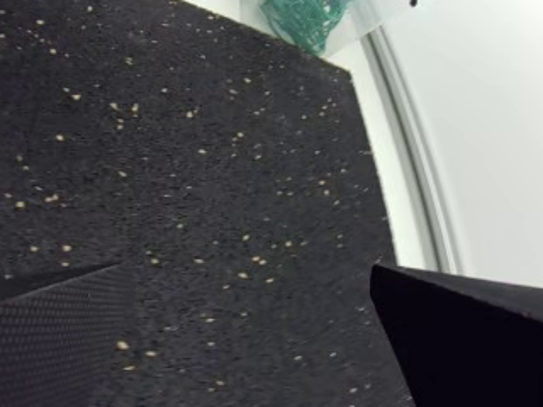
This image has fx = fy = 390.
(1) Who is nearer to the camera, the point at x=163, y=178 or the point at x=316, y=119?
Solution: the point at x=163, y=178
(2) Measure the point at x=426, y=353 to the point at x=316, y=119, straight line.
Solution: 0.380 metres
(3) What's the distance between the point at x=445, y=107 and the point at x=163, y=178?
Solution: 0.444 metres
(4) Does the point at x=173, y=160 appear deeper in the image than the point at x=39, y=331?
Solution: yes
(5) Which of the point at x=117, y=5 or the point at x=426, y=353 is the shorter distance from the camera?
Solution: the point at x=426, y=353
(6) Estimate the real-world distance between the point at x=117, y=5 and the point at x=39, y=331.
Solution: 0.354 metres
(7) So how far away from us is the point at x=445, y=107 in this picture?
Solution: 0.534 metres
